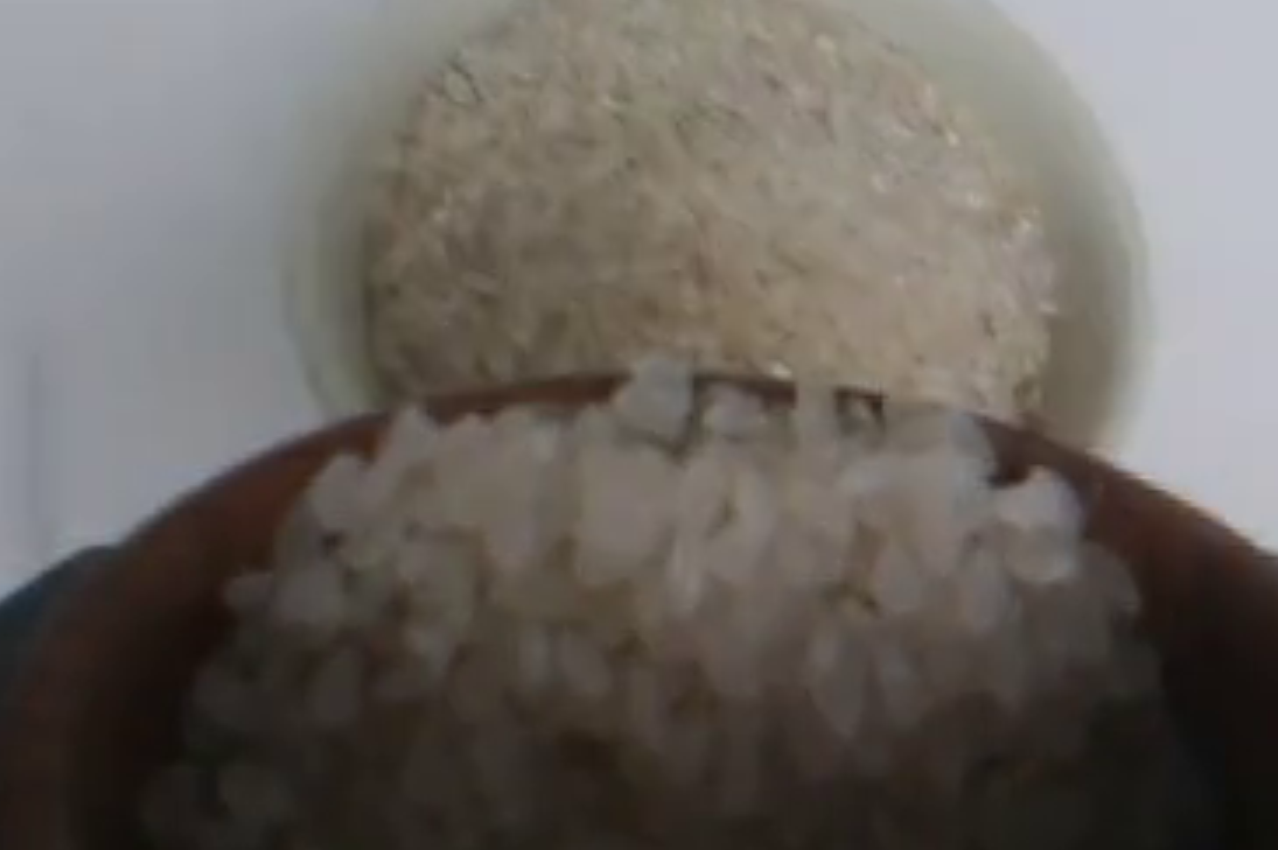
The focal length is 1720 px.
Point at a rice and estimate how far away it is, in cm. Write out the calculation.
Location: (677, 792)
Edge pixels: (159, 776), (1192, 776)
Span in pixels = 1192 - 159 = 1033 px
Actual span ≈ 6.2 cm
Distance from the camera = focal length · actual span / span in pixels = 1720 · 6.2 / 1033 = 10.3 cm
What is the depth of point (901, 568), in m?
0.109
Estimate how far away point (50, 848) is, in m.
0.078
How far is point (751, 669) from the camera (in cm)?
10.4
